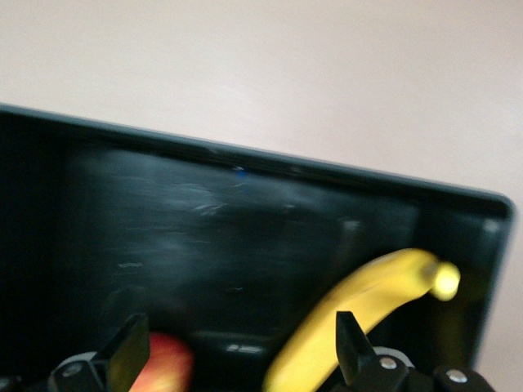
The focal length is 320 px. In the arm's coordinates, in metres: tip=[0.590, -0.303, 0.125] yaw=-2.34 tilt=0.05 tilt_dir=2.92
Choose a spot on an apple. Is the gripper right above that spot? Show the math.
Apple: at (163, 363)
Where the gripper would land: (249, 249)
Gap right in the picture ≈ -0.068 m
Gap up in the picture ≈ -0.074 m
Picture right, in the arm's axes = (cos(yaw), sin(yaw)) = (cos(-2.34), sin(-2.34)) = (-0.696, -0.718)
Picture up, in the arm's axes = (-sin(yaw), cos(yaw)) = (0.718, -0.696)
Move = gap right × picture right + gap up × picture up = -0.068 × (-0.696, -0.718) + (-0.074) × (0.718, -0.696) = (-0.006, 0.100) m
New position = tip + move = (0.590, -0.303) + (-0.006, 0.100) = (0.584, -0.203) m
Distance to move = √((-0.006)² + 0.100²) = 0.100 m
Lined up (within 0.02 m)? 0.100 ≥ 0.02, so no
